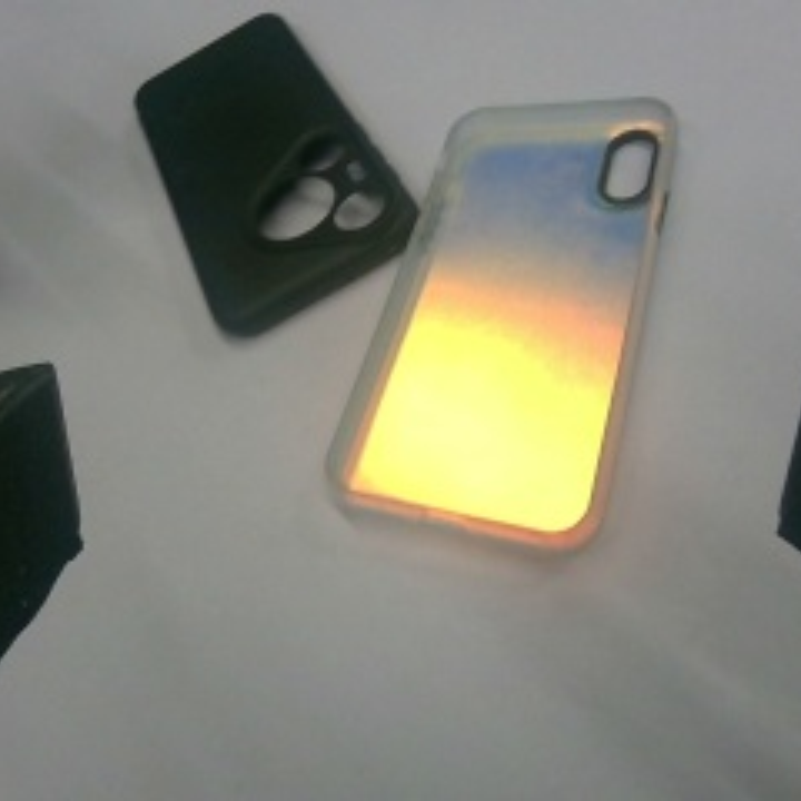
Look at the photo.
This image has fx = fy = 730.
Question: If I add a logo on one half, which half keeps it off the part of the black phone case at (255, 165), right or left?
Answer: right

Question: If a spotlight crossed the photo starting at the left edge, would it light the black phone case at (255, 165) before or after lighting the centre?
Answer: before

